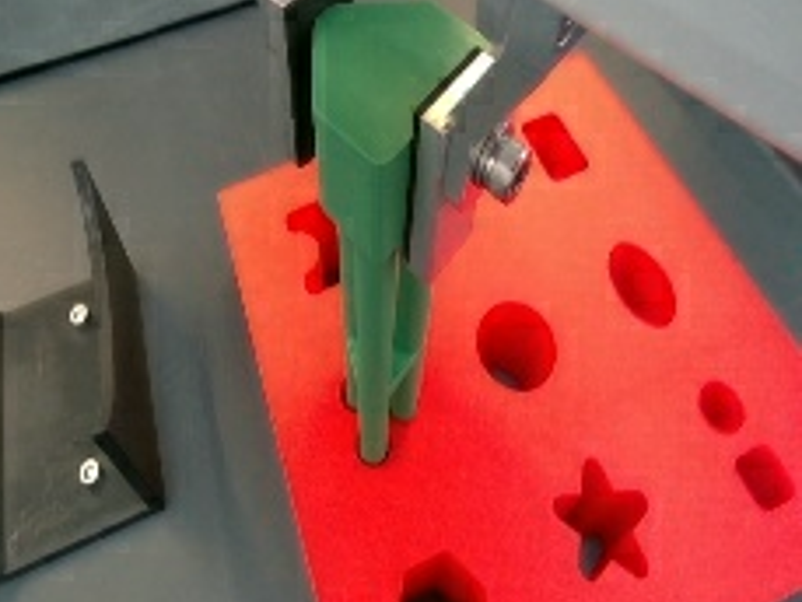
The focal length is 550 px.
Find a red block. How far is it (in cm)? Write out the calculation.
Position in the image: (593, 481)
Opposite edges: (284, 469), (790, 342)
Span in pixels = sqrt((790 - 284)^2 + (469 - 342)^2) = 522 px
Real span: about 22.8 cm
Distance = focal length * real span / span in pixels = 550 * 22.8 / 522 = 24.0 cm
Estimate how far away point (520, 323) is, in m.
0.263
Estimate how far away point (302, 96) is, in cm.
14.8
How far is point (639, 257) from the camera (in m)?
0.269
